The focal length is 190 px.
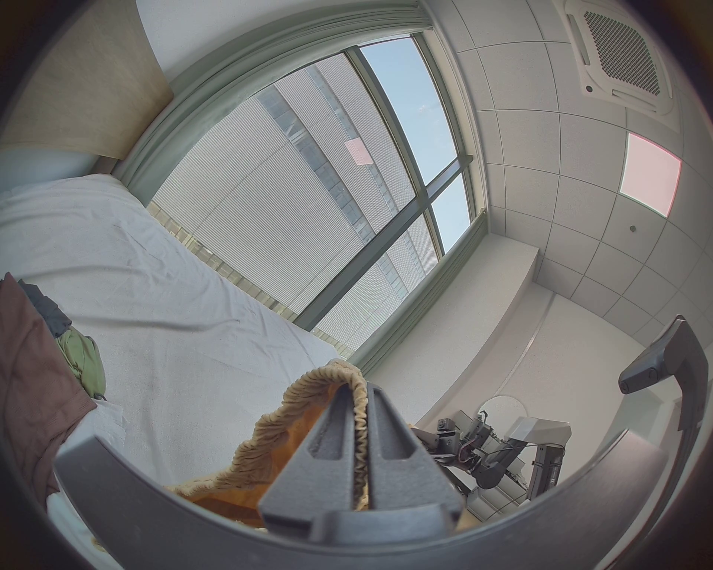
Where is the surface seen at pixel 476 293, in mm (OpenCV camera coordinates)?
(1445, 98, 2062)

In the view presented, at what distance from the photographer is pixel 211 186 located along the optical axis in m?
0.835

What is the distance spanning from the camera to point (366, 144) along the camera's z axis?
1.260m

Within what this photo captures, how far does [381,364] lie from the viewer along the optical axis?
6.886 feet

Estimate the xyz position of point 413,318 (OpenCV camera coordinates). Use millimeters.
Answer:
(659, 380, 2115)

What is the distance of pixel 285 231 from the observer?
1.217m

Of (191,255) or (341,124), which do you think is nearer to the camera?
(191,255)

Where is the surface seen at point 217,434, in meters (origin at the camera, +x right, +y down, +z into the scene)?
(-0.284, 0.308, 0.278)

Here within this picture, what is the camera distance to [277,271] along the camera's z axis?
1300 mm

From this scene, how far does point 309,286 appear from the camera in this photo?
59.52 inches

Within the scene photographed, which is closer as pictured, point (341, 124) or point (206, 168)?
point (206, 168)

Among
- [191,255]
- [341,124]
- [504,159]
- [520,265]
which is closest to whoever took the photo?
[191,255]

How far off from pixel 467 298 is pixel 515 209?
1260 millimetres

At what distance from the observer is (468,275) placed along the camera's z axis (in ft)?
7.344

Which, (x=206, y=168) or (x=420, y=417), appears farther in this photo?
(x=420, y=417)

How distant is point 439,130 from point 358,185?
1.185m

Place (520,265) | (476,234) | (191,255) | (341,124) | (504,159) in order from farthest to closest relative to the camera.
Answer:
1. (476,234)
2. (520,265)
3. (504,159)
4. (341,124)
5. (191,255)

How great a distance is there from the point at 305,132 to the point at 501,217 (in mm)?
2476

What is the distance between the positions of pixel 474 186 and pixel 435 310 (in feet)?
5.518

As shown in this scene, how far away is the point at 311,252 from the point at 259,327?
27.98 inches

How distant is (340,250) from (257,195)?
750 mm

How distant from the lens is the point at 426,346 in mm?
2014

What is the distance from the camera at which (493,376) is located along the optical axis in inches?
77.87
